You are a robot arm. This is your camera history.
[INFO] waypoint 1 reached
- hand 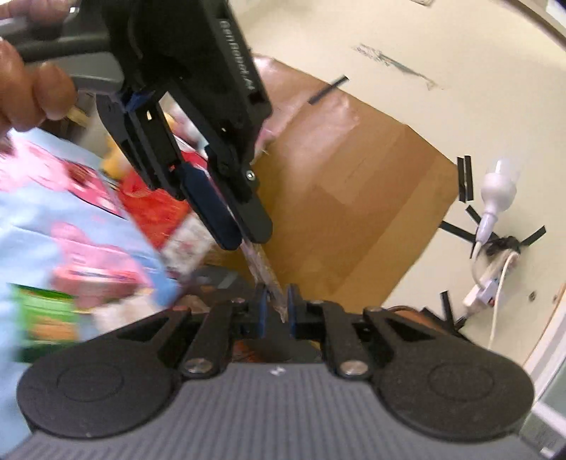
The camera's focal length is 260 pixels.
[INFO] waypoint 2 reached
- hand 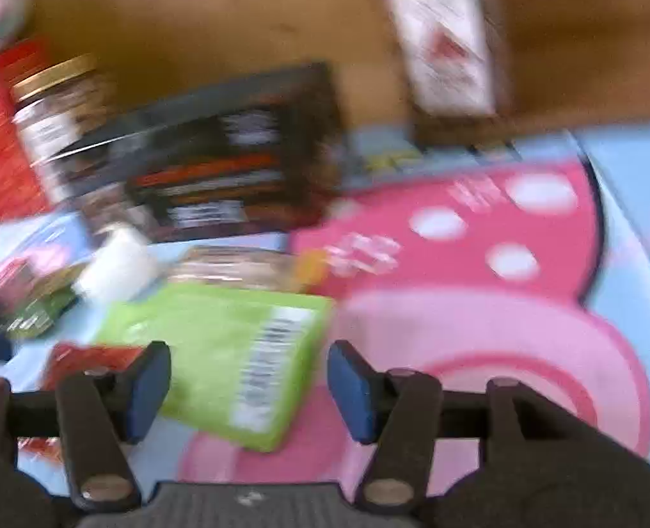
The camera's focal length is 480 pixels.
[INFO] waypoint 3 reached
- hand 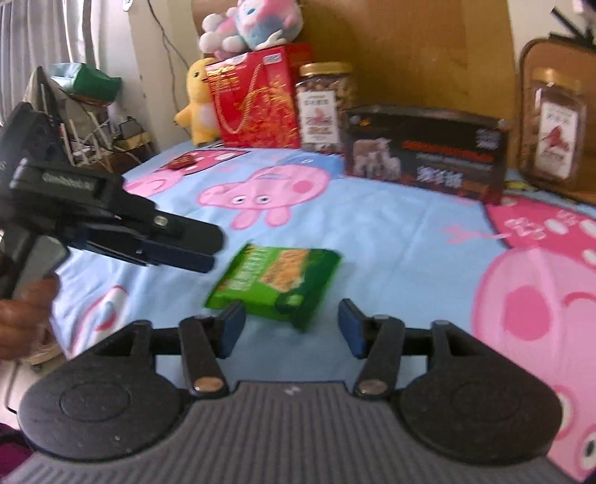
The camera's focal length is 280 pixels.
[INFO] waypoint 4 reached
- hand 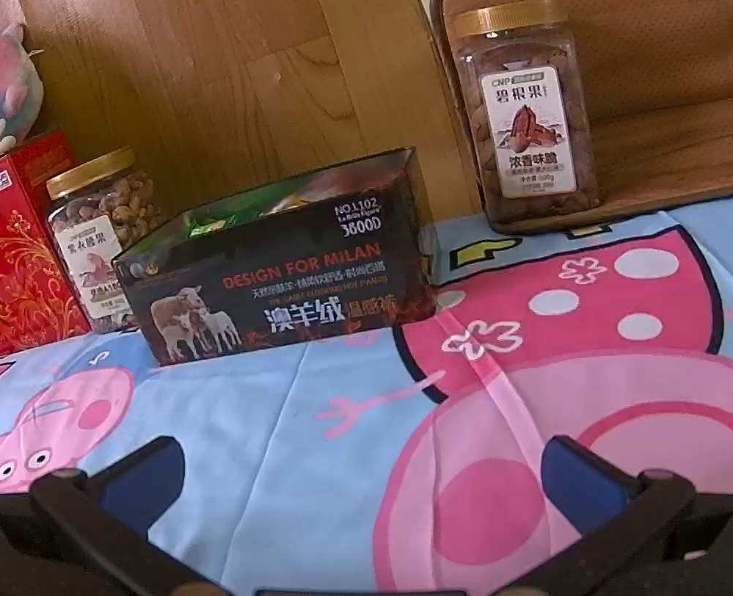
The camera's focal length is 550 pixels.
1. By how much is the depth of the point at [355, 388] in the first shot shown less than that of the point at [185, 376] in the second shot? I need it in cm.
13.8 cm
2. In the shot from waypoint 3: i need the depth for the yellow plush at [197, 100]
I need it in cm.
53.4 cm
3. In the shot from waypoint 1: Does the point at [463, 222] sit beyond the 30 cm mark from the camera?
Yes
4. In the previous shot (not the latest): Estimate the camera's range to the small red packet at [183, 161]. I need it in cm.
49.1 cm
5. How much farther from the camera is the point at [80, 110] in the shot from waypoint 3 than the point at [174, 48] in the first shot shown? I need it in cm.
49.6 cm
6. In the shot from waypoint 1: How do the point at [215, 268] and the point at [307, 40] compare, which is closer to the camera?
The point at [215, 268]
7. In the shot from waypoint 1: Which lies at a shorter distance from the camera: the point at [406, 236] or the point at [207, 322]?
The point at [207, 322]
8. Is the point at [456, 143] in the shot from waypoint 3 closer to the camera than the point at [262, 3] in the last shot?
Yes
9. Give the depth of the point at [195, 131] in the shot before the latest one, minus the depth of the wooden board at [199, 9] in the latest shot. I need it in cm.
15.1 cm
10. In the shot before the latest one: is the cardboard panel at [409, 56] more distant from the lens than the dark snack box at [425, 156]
Yes
